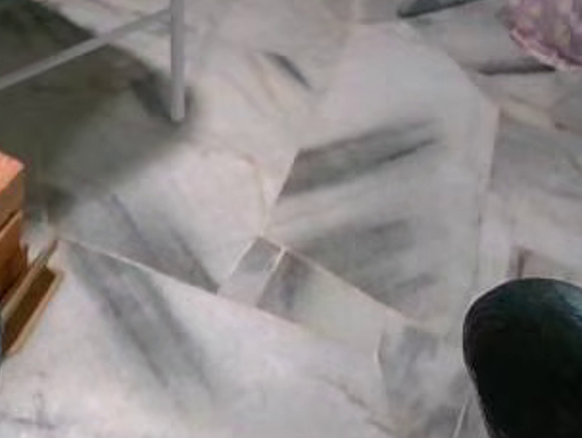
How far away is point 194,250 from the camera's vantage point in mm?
1090

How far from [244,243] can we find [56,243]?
0.927 ft

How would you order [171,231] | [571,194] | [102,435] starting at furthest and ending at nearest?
[571,194] → [171,231] → [102,435]

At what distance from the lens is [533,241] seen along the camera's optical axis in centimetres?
130.1

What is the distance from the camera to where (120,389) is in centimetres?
91.4

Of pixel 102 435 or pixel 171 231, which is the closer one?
pixel 102 435

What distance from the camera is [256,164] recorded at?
124.1 centimetres

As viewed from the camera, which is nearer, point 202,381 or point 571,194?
point 202,381

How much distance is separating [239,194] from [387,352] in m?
0.32

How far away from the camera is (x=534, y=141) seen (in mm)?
1479

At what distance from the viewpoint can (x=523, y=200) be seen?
4.462ft

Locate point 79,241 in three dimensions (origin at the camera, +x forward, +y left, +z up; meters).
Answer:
(1.042, 0.290, -0.031)

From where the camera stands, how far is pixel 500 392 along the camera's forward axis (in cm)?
9.9

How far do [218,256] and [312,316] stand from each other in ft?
0.51

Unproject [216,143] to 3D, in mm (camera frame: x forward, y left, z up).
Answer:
(1249, 122, 120)

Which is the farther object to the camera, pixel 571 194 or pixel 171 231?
pixel 571 194

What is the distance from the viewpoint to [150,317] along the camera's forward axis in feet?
3.27

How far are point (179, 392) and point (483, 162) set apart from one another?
72.2 cm

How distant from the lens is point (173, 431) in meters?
0.90

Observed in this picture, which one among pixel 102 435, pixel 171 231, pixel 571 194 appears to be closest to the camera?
pixel 102 435

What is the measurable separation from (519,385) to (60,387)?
0.87 m

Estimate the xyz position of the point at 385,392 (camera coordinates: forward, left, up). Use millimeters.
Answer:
(1025, -119, -226)

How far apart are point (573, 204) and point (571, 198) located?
0.56 inches
